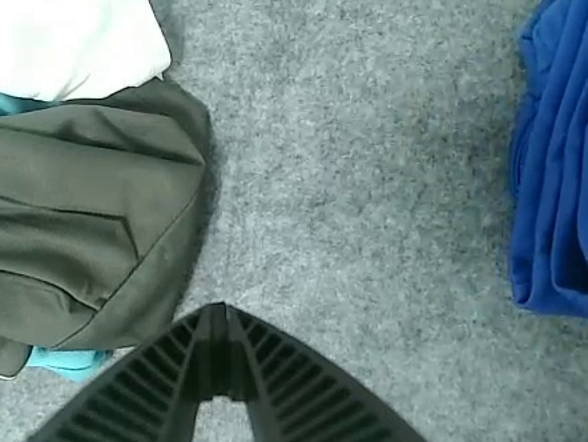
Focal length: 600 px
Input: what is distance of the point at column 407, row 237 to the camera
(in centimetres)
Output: 24
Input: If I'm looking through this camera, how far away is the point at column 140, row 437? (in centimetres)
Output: 9
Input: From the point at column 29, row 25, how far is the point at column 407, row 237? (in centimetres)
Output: 16
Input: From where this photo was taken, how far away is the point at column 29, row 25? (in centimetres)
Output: 21
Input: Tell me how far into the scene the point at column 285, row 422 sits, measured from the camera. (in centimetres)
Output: 9
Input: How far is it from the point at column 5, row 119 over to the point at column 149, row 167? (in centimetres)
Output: 5
